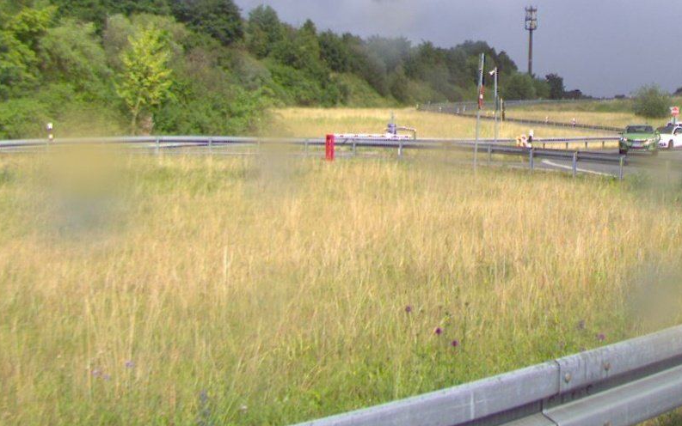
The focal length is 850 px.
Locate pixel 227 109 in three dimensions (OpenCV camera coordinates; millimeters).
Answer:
(-7192, -6597, 57529)

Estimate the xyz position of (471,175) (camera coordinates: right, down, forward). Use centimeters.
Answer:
(402, -109, 2573)

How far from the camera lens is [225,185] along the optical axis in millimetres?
26498

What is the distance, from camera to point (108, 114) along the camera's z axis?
52.3m

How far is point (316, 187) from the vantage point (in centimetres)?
2499

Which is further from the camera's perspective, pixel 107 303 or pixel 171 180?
pixel 171 180

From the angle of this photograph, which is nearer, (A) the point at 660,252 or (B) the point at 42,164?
(A) the point at 660,252

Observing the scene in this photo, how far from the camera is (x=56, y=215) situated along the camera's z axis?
840 inches

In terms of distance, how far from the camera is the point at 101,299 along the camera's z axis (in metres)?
10.2

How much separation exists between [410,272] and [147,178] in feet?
63.6

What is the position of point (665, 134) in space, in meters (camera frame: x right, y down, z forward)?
(18.91, -4.34, 47.47)

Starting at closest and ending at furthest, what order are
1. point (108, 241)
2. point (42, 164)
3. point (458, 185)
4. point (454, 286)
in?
point (454, 286), point (108, 241), point (458, 185), point (42, 164)

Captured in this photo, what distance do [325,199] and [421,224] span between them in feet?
21.5

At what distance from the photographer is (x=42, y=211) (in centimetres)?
2148

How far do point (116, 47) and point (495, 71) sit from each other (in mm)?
26871

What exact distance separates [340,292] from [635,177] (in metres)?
15.3

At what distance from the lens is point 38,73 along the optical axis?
52345mm

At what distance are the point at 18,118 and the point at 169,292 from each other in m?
42.5

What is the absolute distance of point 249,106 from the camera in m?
56.8

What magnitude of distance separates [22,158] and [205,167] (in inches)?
249

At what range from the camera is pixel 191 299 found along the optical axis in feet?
30.5

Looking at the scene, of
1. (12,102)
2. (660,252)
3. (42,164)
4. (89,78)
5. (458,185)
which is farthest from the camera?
(89,78)

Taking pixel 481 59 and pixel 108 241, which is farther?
pixel 481 59
